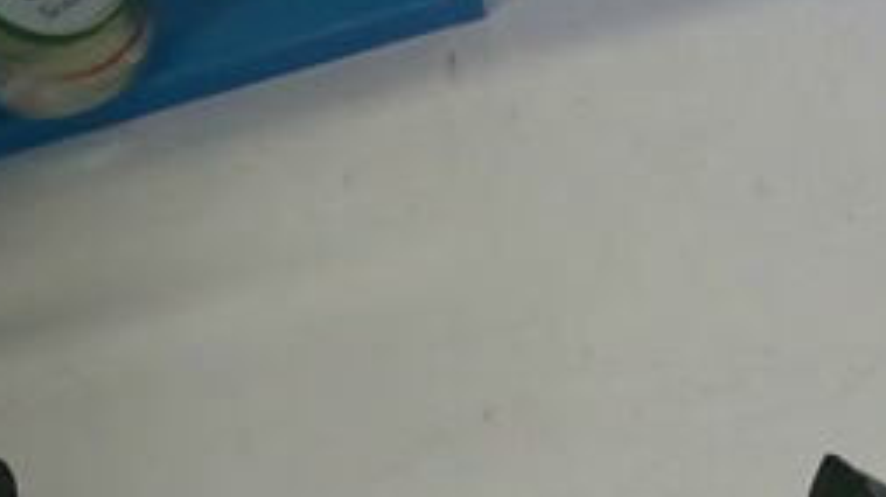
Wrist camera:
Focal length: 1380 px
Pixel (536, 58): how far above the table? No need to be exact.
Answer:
Around 0 millimeters
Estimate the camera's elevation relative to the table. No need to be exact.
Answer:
Around 290 millimeters
